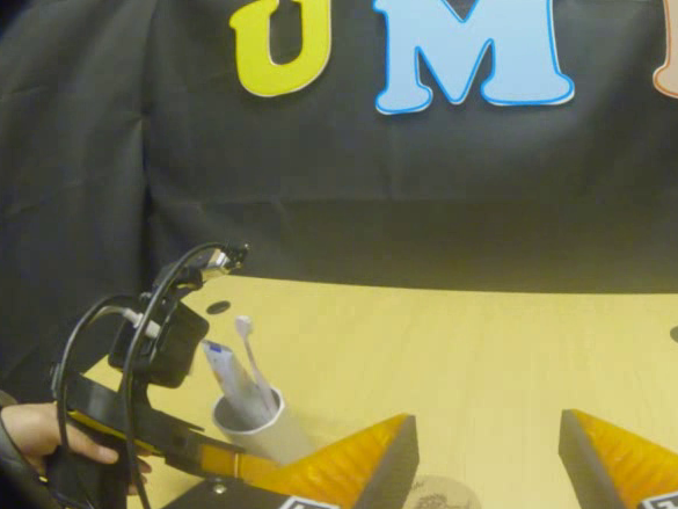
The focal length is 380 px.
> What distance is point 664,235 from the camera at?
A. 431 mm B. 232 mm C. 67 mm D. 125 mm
A.
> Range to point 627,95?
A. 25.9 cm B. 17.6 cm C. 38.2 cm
C.
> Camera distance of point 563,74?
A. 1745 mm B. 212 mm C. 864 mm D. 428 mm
D.
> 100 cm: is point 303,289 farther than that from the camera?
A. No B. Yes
A.
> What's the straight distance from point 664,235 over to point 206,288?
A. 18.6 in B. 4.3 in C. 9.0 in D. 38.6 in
D.
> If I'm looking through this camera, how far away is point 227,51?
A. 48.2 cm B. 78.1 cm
B.
